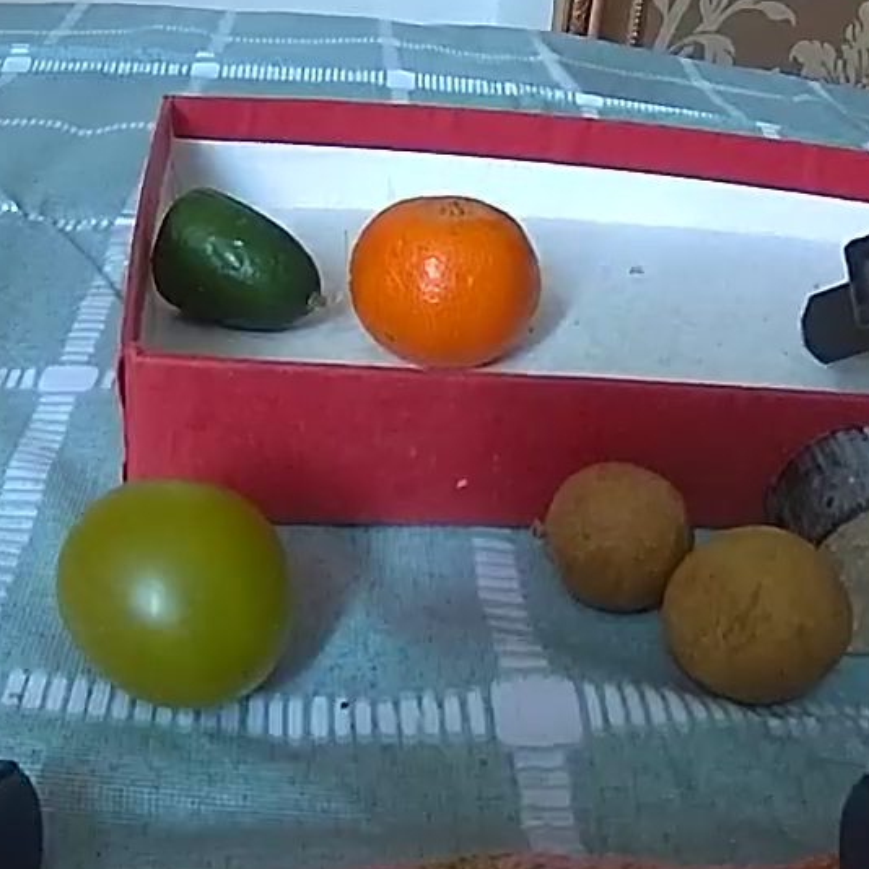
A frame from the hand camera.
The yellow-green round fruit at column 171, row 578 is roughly 3.4 centimetres across.
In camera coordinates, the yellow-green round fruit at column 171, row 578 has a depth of 16.6 centimetres.
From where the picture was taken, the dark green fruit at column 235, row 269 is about 27.7 centimetres away.
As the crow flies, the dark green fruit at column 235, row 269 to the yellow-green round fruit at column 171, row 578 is 12.8 centimetres.
